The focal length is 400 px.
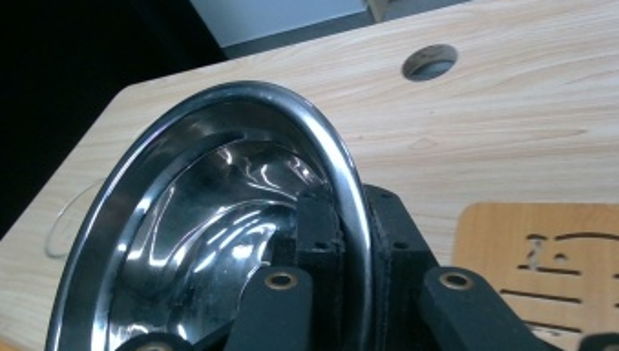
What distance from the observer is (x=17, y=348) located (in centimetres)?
36.9

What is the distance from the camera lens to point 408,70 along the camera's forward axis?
0.367m

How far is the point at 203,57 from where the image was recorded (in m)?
1.722

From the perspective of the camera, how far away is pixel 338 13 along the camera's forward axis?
1.626 metres

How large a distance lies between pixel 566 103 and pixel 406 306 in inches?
9.98

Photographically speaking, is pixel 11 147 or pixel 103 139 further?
pixel 11 147

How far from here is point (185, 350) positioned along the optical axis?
5.9cm

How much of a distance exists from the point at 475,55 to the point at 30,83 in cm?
144.6

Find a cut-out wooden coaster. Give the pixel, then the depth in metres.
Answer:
(581, 238), 0.208 metres

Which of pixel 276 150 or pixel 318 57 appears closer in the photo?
pixel 276 150

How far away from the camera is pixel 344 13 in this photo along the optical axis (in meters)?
1.620

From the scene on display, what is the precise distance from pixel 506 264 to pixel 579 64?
16.5cm

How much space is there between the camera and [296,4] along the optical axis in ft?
5.364

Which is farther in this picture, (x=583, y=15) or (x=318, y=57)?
(x=318, y=57)

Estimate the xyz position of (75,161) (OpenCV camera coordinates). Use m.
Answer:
(-0.345, -0.020, 0.584)

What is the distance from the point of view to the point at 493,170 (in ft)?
0.850

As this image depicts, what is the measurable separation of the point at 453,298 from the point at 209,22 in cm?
193.7

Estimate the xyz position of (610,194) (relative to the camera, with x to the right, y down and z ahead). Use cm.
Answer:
(16.6, 1.1, 21.7)
